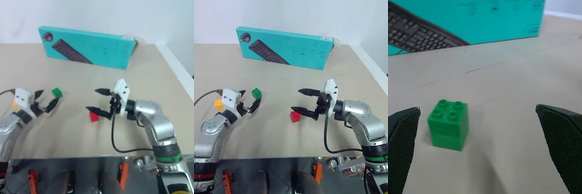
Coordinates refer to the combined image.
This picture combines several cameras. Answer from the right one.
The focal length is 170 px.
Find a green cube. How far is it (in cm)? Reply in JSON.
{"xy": [448, 124], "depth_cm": 15.2}
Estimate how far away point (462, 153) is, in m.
0.16
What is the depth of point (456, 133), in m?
0.15
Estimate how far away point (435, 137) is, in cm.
16.6
